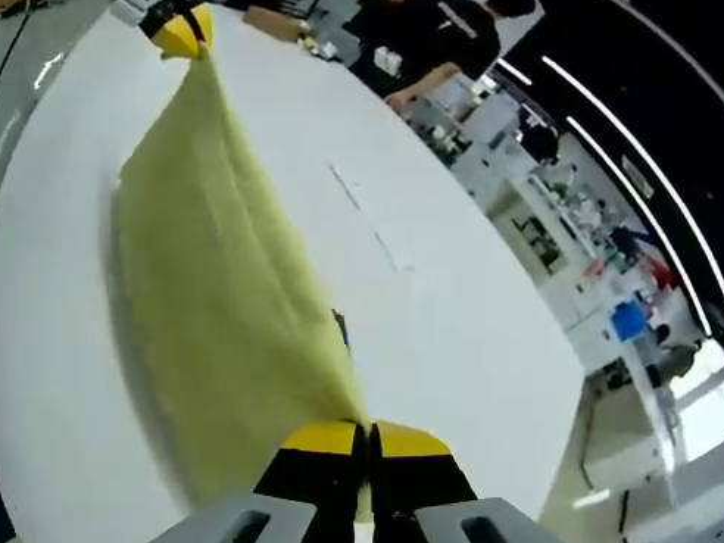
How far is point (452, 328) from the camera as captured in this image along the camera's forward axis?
484 millimetres

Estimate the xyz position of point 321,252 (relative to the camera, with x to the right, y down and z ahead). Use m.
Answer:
(-0.054, -0.026, 0.416)

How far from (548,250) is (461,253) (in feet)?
14.779

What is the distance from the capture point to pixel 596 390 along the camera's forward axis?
2.772 metres

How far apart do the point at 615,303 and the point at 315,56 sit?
2.463 m

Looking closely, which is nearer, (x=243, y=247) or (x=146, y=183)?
(x=243, y=247)

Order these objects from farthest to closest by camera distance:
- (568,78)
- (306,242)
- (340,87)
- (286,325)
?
(568,78) > (340,87) > (306,242) > (286,325)

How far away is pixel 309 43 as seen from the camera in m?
1.086

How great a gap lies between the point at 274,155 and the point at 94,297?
1.241ft

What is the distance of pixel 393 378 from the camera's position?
35.5cm

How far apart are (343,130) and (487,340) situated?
0.594 metres

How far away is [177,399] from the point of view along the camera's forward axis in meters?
0.167

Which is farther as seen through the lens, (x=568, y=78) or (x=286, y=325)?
(x=568, y=78)

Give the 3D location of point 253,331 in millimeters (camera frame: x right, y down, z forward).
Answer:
(-49, 27, 134)

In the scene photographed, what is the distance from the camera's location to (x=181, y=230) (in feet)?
0.538

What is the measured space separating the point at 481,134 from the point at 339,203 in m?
2.188

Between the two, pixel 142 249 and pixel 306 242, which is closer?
pixel 142 249

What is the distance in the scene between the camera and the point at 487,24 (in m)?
0.950

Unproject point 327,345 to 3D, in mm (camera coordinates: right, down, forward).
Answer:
(-13, 29, 119)

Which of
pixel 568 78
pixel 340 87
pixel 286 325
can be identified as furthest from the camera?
pixel 568 78

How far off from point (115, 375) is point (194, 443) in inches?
3.84

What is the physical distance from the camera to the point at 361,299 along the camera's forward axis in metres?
0.405

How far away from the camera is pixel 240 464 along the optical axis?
0.138 metres
